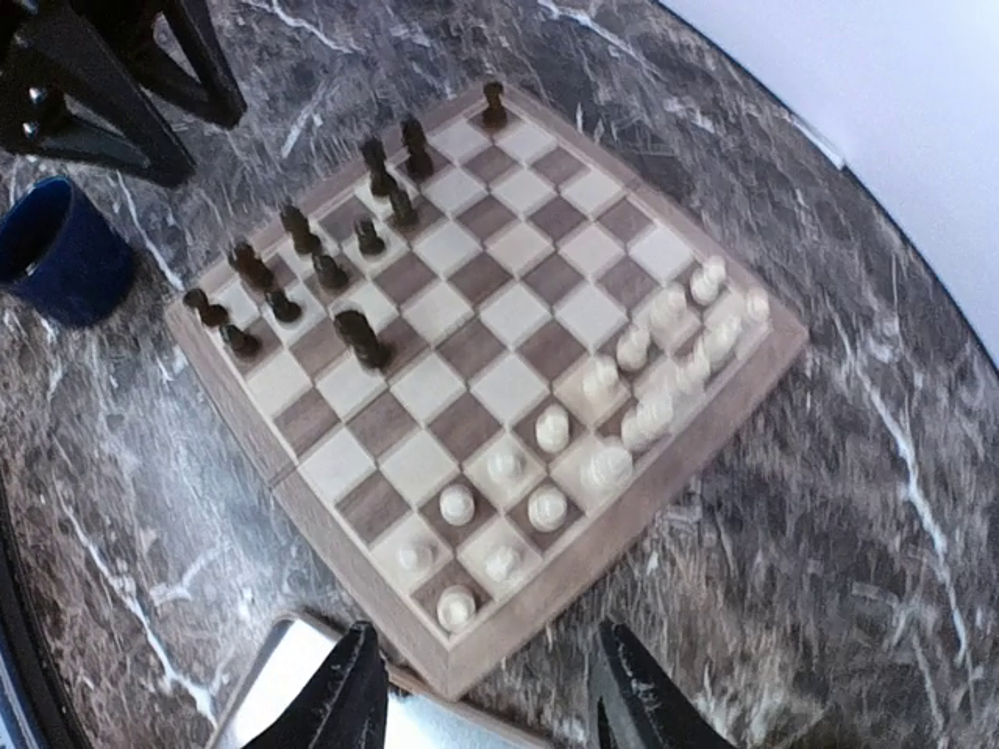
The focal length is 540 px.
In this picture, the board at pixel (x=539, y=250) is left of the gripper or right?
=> The answer is right.
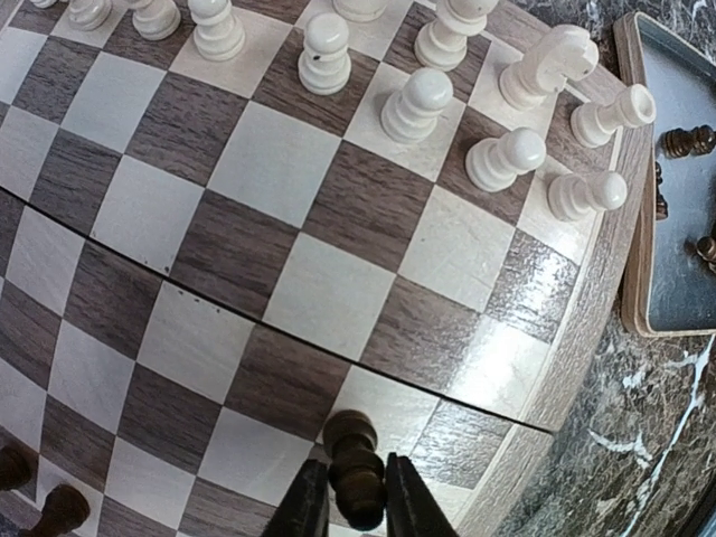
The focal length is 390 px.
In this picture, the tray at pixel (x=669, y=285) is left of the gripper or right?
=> The answer is right.
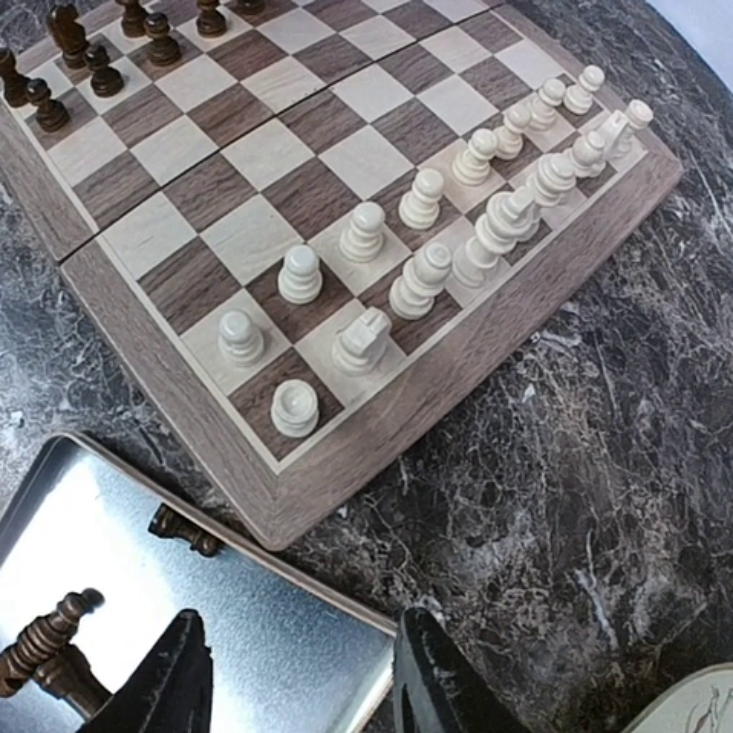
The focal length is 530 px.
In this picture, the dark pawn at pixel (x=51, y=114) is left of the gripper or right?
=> The answer is left.
